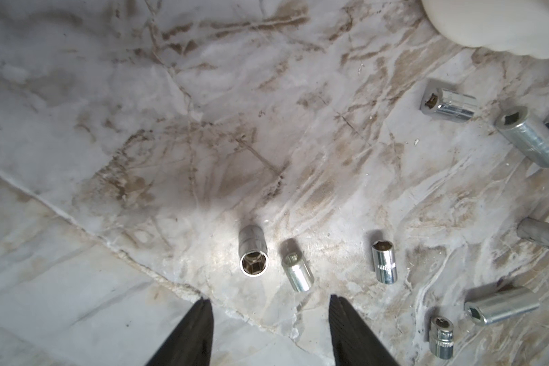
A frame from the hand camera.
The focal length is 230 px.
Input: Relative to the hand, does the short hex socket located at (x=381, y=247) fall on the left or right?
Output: Right, I think.
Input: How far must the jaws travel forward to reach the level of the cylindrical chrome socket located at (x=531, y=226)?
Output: Close to 7.6 centimeters.
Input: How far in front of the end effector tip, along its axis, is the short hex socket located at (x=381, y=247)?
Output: Looks like 5.9 centimeters.
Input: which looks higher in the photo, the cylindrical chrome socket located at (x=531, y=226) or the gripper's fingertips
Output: In the photo, the cylindrical chrome socket located at (x=531, y=226) appears higher than the gripper's fingertips.
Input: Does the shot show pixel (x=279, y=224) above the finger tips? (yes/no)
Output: Yes.
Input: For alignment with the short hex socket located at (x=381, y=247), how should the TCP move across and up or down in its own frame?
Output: It's 7.5 centimeters to the right and 2.2 centimeters down in the gripper's frame.
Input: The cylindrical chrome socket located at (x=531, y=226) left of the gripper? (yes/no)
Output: No.
